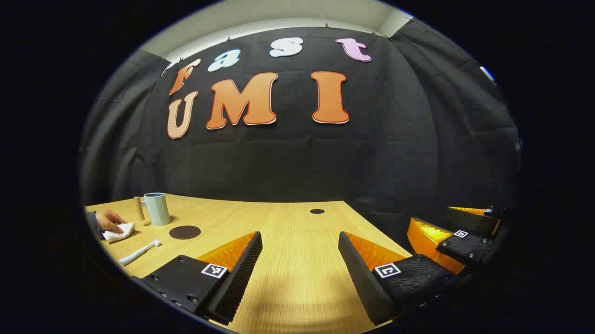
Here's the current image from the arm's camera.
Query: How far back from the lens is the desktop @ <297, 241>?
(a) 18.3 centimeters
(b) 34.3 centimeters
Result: b
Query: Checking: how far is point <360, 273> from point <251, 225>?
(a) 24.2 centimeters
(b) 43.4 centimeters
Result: b
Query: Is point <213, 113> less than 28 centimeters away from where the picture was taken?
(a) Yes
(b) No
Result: b
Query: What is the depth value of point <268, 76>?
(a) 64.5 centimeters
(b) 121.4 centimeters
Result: a
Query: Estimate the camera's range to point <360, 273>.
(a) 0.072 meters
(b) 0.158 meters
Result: a
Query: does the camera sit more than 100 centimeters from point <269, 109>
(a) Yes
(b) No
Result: b
